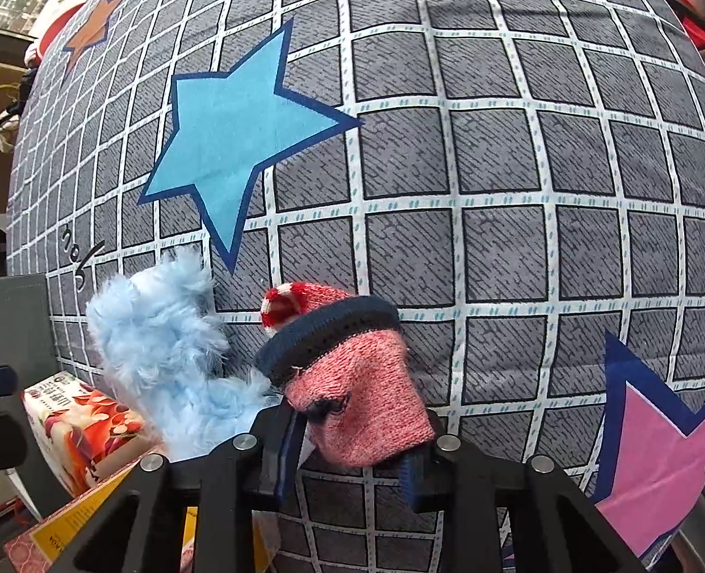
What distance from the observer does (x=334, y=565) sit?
144mm

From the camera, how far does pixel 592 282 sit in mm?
99

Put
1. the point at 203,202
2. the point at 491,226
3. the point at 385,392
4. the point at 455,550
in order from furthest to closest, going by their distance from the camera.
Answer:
1. the point at 203,202
2. the point at 491,226
3. the point at 385,392
4. the point at 455,550

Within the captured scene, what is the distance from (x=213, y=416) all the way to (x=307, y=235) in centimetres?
8.4

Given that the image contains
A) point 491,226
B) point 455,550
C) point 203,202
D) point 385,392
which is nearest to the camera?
point 455,550

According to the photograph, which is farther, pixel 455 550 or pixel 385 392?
pixel 385 392

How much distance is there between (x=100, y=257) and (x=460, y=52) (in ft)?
0.803

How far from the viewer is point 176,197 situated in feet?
0.473

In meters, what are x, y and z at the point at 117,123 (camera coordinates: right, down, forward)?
(-0.167, -0.120, 0.154)

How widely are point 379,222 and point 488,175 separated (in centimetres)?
4.7

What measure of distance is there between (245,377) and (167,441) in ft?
0.166

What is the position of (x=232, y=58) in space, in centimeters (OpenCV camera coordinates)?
(-6.6, -12.8, 13.0)

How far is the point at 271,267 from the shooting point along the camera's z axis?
0.134 m

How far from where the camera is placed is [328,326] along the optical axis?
9.1 centimetres

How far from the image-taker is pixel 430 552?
0.127 metres

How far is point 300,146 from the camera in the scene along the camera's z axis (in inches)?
4.88

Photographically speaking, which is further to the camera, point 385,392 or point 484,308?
point 484,308

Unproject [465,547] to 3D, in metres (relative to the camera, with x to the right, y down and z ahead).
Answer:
(0.022, 0.049, 0.041)

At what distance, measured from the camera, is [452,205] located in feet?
0.368

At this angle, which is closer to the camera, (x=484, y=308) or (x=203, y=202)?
(x=484, y=308)

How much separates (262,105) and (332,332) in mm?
113

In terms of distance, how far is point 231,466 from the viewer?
0.065 meters

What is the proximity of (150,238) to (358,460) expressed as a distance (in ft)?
0.520
